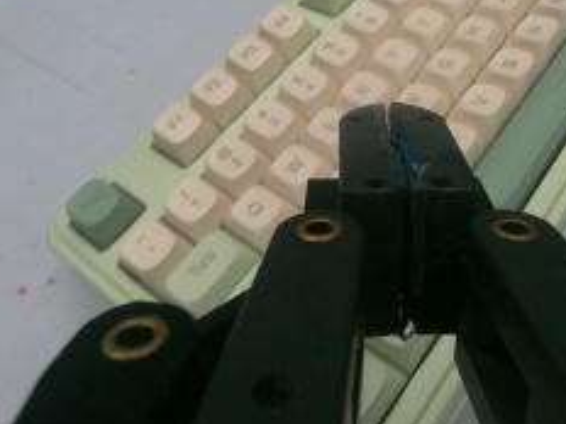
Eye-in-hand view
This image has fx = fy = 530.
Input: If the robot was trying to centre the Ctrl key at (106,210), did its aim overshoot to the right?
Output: yes
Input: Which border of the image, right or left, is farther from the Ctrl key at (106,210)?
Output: right
